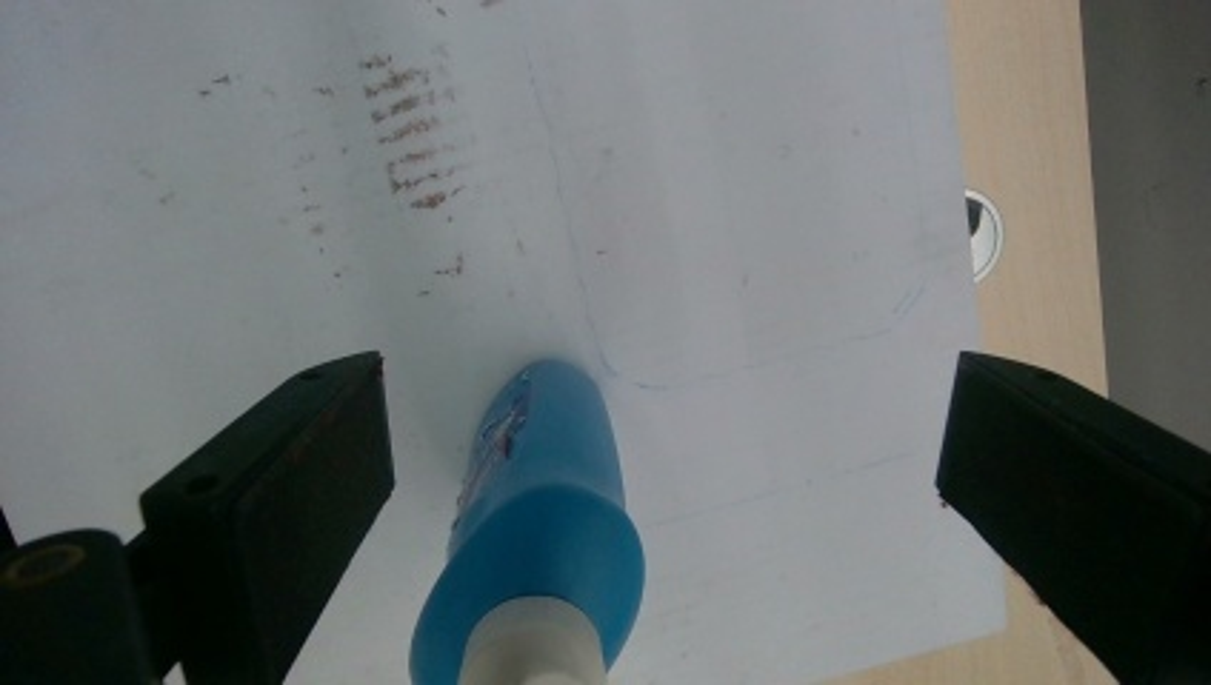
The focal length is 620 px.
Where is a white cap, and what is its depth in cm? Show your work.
Position in the image: (532, 643)
Endpoints: (469, 640), (598, 640)
Size in pixels = 598 - 469 = 129 px
True size ≈ 2.8 cm
Depth = focal length · true size / size in pixels = 620 · 2.8 / 129 = 13.5 cm
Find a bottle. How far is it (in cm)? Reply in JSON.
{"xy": [532, 606], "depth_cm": 14.1}
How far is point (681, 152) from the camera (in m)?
0.304
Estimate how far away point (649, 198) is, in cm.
30.6
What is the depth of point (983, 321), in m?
0.355
